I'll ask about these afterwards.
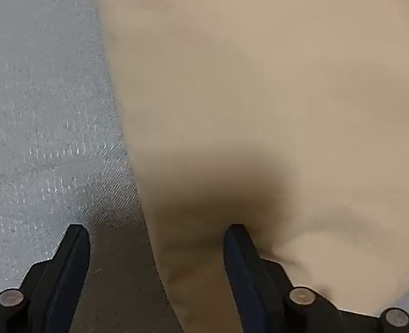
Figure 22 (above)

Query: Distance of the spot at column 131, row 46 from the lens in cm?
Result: 12.4
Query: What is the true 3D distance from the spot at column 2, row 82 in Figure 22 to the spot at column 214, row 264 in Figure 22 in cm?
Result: 16.0
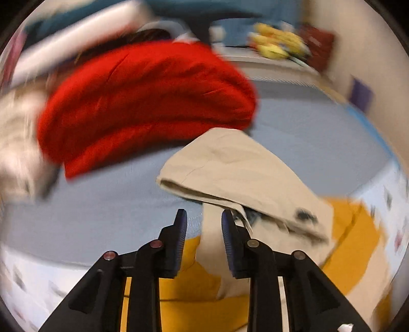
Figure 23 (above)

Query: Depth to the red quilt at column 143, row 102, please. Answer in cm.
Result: 27.3
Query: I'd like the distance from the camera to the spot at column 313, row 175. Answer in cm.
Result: 31.0
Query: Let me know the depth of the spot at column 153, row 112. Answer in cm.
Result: 30.1
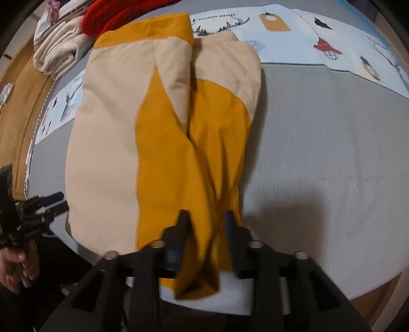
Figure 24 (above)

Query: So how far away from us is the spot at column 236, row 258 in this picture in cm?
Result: 6.8
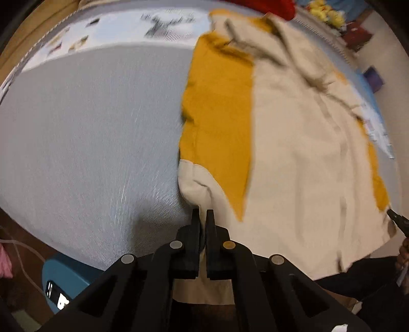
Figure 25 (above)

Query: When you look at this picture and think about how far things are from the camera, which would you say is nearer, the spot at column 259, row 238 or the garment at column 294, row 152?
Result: spot at column 259, row 238
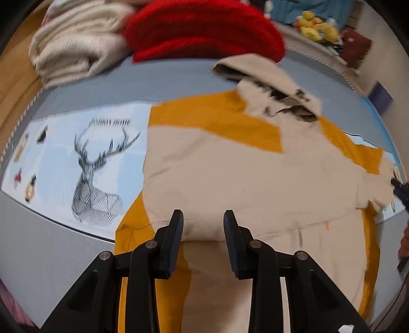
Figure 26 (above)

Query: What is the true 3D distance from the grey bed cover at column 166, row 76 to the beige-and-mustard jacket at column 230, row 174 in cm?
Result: 35.7
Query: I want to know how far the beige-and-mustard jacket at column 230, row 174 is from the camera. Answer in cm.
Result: 24.9
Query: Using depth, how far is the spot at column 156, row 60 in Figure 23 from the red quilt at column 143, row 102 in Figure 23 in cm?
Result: 9.3
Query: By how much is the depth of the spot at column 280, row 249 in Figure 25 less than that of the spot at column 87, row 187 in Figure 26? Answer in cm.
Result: 8.4
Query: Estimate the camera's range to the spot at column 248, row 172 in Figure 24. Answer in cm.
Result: 19.2
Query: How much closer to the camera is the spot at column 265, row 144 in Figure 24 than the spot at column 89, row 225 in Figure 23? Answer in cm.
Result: 5.5
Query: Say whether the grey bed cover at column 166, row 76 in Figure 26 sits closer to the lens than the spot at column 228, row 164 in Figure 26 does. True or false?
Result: False.
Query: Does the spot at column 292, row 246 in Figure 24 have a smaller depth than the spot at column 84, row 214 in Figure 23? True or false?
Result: True.
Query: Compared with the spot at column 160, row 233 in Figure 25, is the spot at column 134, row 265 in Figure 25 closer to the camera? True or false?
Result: True.
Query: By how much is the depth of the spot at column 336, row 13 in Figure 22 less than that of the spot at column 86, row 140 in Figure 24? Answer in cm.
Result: 4.7
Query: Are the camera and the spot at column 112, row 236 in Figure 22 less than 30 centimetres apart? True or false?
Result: True.
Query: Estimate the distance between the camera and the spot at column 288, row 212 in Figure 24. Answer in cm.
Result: 16.9
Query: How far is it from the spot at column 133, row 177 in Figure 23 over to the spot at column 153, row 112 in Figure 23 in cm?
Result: 14.7
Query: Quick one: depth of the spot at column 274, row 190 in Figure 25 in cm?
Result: 16.9
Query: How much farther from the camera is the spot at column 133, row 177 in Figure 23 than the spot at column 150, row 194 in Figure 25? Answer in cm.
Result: 16.3
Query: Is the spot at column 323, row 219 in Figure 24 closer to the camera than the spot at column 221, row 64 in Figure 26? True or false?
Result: True.
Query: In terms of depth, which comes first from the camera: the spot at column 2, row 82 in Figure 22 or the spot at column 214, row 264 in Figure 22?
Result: spot at column 214, row 264 in Figure 22
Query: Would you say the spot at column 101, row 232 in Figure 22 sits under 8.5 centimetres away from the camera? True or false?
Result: False.
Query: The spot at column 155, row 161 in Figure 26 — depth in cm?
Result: 23.9
